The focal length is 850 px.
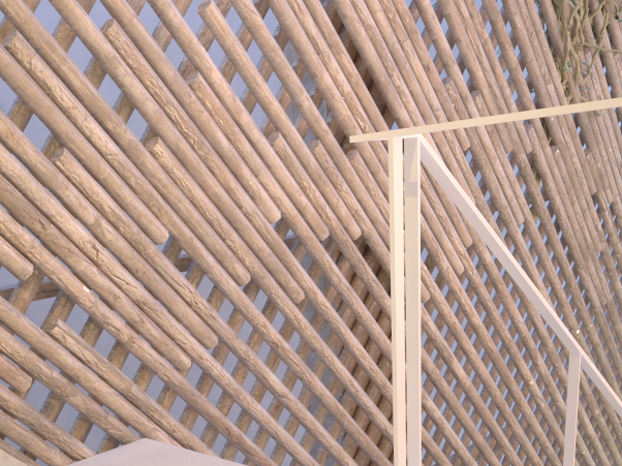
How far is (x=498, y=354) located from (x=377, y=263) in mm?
605

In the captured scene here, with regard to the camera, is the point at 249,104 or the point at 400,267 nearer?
the point at 400,267

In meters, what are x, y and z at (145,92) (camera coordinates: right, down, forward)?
(-0.30, -0.23, 1.68)

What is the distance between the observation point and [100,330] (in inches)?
64.7

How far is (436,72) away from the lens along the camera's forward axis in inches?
95.4

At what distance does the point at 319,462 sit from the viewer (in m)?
2.16

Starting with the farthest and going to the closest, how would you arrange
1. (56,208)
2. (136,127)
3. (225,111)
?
(136,127)
(225,111)
(56,208)

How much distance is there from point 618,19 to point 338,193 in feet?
4.98

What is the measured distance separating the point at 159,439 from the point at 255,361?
12.3 inches

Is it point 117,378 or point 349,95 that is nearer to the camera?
point 117,378

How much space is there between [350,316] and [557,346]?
1.22 meters

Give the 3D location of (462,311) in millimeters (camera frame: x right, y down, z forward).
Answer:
(441, 225, 2618)

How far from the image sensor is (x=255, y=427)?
3990 mm

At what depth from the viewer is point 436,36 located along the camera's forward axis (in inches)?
95.8

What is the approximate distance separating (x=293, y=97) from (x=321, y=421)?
2.40 feet

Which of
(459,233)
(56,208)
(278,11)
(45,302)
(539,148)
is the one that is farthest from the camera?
(45,302)

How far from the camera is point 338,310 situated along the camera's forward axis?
2.27m

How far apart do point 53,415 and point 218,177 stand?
1.91ft

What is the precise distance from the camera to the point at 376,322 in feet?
7.39

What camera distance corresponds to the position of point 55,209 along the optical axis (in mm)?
1513

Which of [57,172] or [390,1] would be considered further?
[390,1]

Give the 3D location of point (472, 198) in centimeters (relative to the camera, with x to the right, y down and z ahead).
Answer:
(44, -7, 258)

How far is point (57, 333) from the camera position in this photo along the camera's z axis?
1.50 metres
